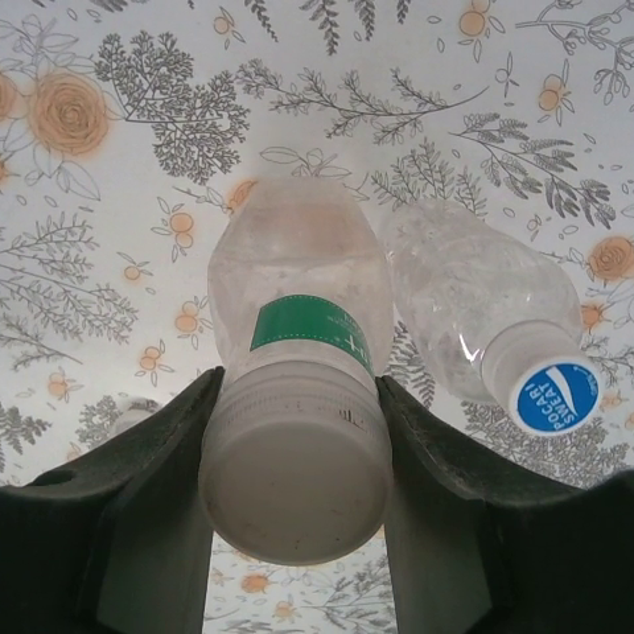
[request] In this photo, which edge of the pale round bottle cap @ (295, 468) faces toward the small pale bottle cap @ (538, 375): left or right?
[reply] right
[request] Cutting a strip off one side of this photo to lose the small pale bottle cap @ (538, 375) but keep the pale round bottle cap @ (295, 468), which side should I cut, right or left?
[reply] right
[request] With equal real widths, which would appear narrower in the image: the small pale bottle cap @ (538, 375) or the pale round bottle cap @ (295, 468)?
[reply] the small pale bottle cap
